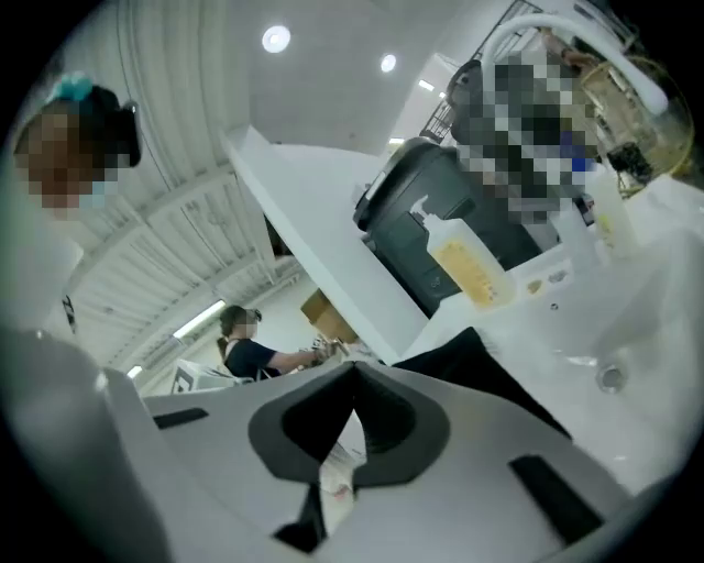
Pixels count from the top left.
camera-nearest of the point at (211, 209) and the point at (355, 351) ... point at (355, 351)
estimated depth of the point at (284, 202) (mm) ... 754
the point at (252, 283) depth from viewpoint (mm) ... 3420
